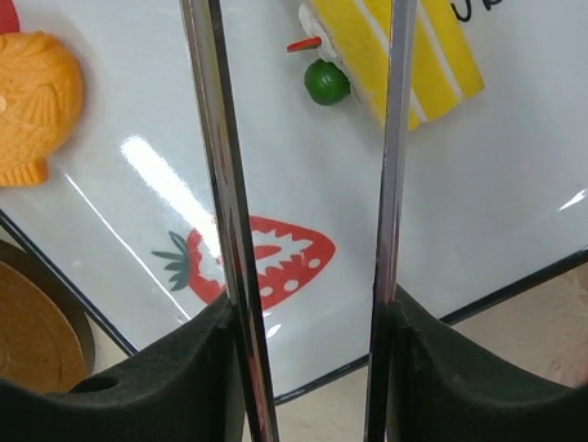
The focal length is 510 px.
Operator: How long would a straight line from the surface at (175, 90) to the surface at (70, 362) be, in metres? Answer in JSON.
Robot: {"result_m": 0.126}
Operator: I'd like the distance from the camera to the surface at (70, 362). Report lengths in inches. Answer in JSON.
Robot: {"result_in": 8.6}
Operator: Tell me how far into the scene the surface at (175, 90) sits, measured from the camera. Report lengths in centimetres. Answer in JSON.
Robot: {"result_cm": 17.4}
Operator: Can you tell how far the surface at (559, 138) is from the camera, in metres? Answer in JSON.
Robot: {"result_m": 0.178}
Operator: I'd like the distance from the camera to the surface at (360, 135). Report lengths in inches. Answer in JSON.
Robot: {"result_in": 7.1}
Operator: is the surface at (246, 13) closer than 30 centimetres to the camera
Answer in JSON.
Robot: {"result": true}
